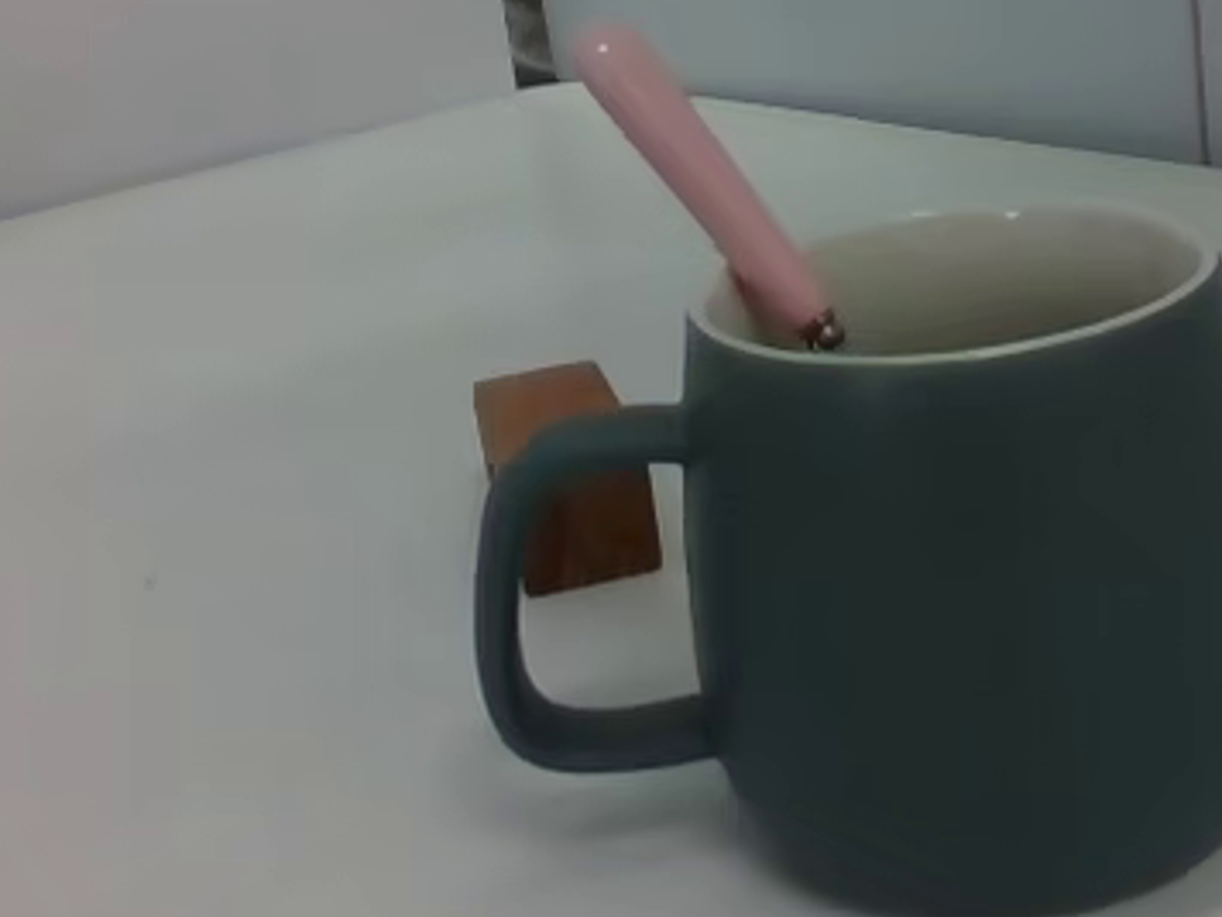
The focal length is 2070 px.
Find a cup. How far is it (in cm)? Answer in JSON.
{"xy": [990, 571], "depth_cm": 27.9}
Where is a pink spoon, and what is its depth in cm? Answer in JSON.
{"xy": [760, 266], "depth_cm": 31.6}
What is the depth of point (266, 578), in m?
0.456
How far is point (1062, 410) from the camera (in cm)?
27.5
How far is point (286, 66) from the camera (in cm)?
91.7
